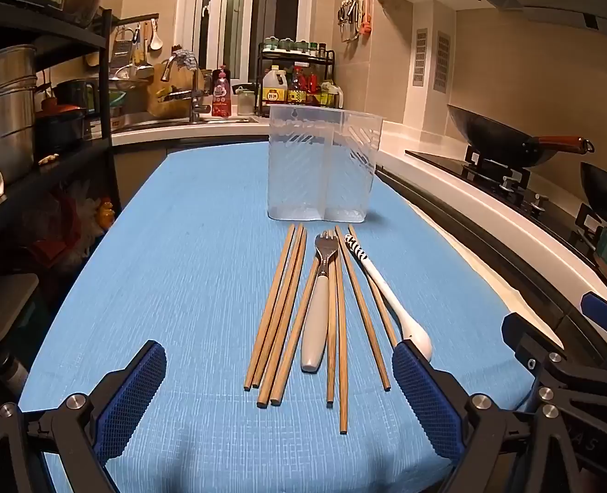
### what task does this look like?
Probably putting utensils in the clear holder

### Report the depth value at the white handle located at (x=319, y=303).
The scene depth at the white handle located at (x=319, y=303) is 22.8cm.

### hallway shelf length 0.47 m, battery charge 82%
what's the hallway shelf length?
0.47 m

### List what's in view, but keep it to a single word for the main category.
Kitchenware

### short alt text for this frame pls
Gripper over utensils on a kitchen table

